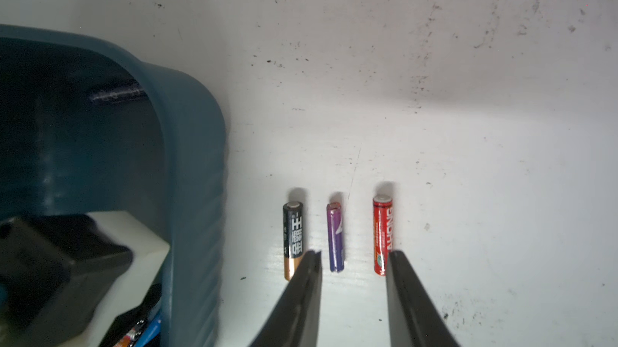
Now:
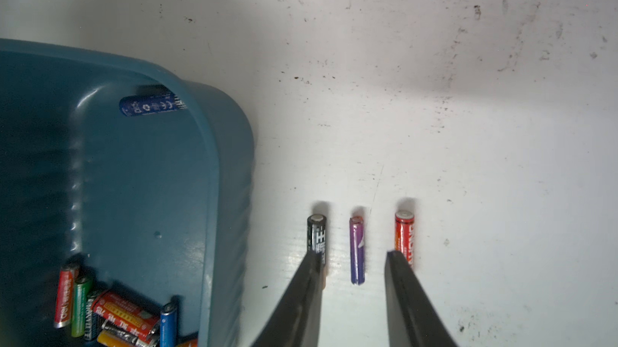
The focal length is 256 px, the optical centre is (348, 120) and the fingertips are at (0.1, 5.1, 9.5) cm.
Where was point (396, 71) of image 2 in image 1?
[370, 52]
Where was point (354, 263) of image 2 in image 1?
[332, 250]
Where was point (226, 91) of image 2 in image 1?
[196, 76]
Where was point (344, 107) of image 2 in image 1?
[319, 89]
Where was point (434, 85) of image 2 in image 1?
[409, 64]
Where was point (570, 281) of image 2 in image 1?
[555, 264]
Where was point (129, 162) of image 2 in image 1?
[99, 154]
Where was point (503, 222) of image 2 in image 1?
[484, 205]
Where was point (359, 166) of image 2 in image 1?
[336, 151]
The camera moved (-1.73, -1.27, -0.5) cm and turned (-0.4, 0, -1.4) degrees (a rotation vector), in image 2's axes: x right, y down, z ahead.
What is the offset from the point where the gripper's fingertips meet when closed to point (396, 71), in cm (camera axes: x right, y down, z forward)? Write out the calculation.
Same point in image 1: (370, 52)
Lens distortion: small
With the camera's turn undone = (370, 52) rotated by (0.4, 0, 1.4) degrees = (372, 51)
Shift in x = 372 − 396 = -24 px
Pixels from centre = 372 − 348 = 24 px
Depth = (focal length × move right − pixels from centre × move ahead) ÷ shift = (256 × (-1.73) − 24 × (-0.5)) ÷ (-24) = (-442.88 − (-12)) ÷ (-24) = -430.88 ÷ (-24) = 18.0 cm
Right of the camera ≈ 3.4 cm
Down from the camera ≈ -3.2 cm
From the fingertips = (right, down, depth) − fingertips = (3.4, -3.2, 18.0) − (0.1, 5.1, 9.5) = (3.3, -8.3, 8.5) cm
Would the fingertips close on that exact spot? no
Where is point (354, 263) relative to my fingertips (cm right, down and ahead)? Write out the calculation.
Same point in image 1: (332, 250)
Lens distortion: small
With the camera's turn undone = (332, 250) rotated by (0.4, 0, 1.4) degrees = (329, 247)
Shift in x = 329 − 354 = -25 px
Pixels from centre = 329 − 348 = -19 px
Depth = (focal length × move right − pixels from centre × move ahead) ÷ shift = (256 × (-1.73) − (-19) × (-0.5)) ÷ (-25) = (-442.88 − 9.5) ÷ (-25) = -452.38 ÷ (-25) = 18.1 cm
Right of the camera ≈ 0.5 cm
Down from the camera ≈ 9.5 cm
From the fingertips = (right, down, depth) − fingertips = (0.5, 9.5, 18.1) − (0.1, 5.1, 9.5) = (0.4, 4.4, 8.6) cm
Would the fingertips close on that exact spot? no
